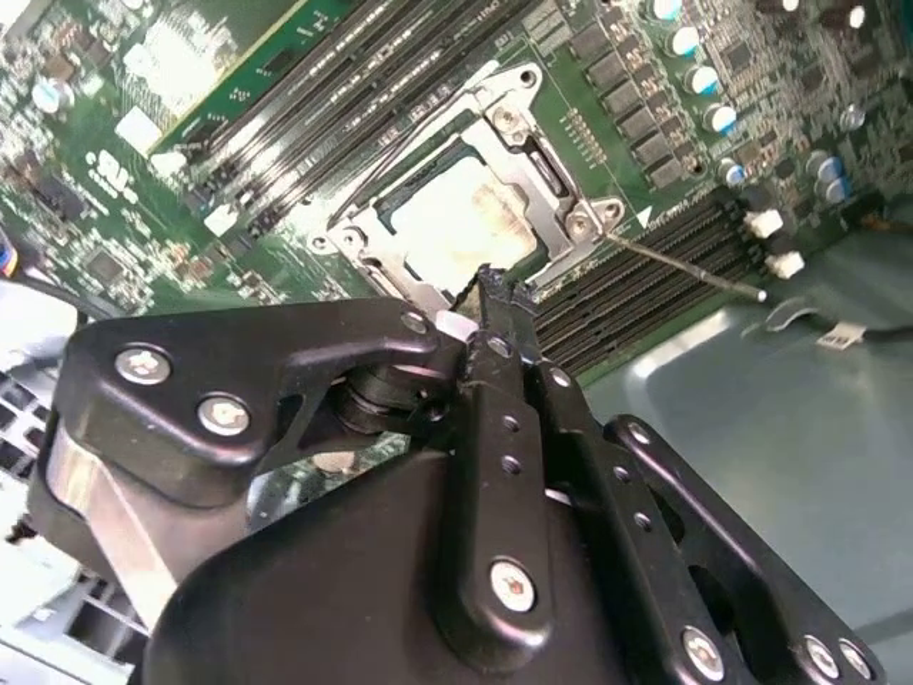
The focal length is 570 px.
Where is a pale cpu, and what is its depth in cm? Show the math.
Position in the image: (452, 214)
Endpoints: (410, 266), (514, 193)
Apparent size = √((514 - 410)² + (266 - 193)²) = 127 px
Physical size ≈ 4.6 cm
Distance = focal length · physical size / apparent size = 570 · 4.6 / 127 = 20.6 cm
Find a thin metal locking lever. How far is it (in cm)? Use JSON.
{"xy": [696, 269], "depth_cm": 21.8}
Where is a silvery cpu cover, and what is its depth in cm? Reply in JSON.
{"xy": [531, 141], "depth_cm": 19.3}
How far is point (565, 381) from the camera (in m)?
0.127
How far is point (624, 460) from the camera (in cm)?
9.8
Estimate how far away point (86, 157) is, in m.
0.198
